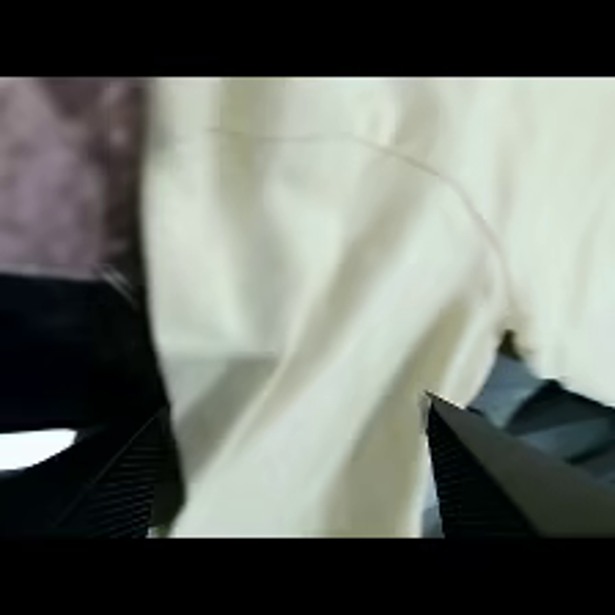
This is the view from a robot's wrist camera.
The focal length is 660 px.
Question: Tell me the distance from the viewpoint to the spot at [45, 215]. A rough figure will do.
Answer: 15 cm

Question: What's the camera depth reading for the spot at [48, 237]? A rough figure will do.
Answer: 15 cm

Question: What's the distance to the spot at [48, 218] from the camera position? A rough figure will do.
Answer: 15 cm

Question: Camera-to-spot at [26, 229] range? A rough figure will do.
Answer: 15 cm

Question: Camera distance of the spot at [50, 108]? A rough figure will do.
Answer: 14 cm

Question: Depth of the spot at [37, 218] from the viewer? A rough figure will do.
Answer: 15 cm

